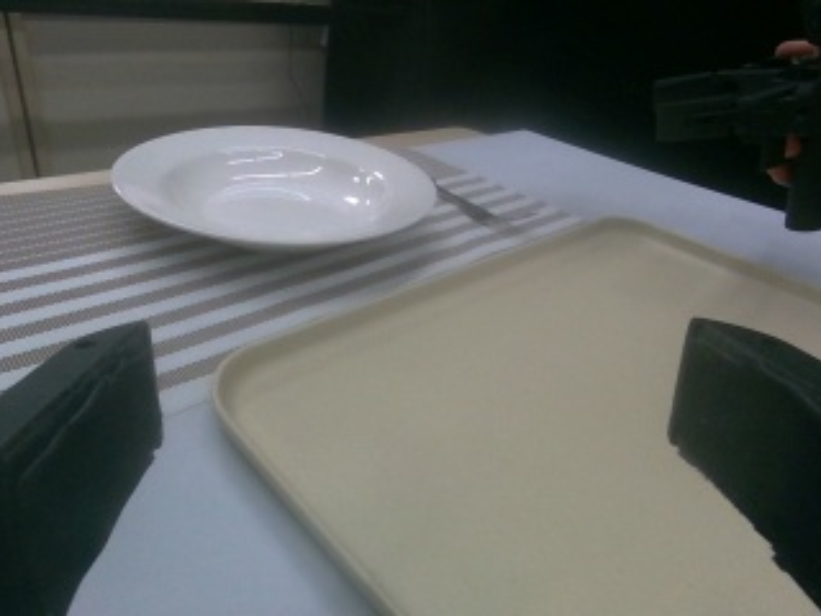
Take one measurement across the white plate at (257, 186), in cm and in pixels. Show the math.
Actual span ~ 20.7 cm
Edge pixels: (114, 187), (432, 187)
Apparent span = 432 - 114 = 318 px
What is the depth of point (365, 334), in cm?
28.4
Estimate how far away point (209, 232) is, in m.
0.30
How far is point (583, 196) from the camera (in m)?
0.52
